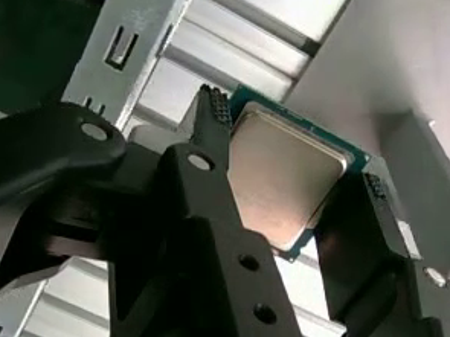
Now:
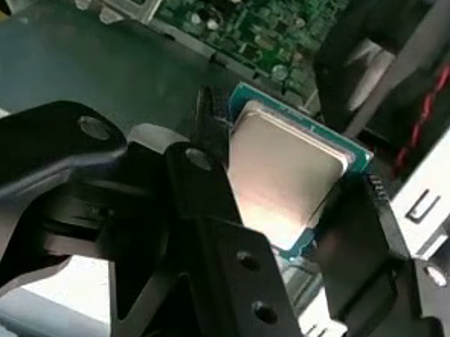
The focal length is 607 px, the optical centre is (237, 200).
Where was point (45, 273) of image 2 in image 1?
on the gripper
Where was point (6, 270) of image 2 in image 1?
on the gripper
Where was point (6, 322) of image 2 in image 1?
out of view
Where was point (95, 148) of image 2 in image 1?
on the gripper
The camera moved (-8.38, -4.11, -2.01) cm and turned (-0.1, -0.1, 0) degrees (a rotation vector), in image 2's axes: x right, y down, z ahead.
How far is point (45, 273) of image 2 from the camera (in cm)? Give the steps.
Same point in image 1: it moves with the camera, so can't triangulate
Estimated depth ≈ 10.6 cm
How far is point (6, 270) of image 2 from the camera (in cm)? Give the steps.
Same point in image 1: it moves with the camera, so can't triangulate
Estimated depth ≈ 10.0 cm
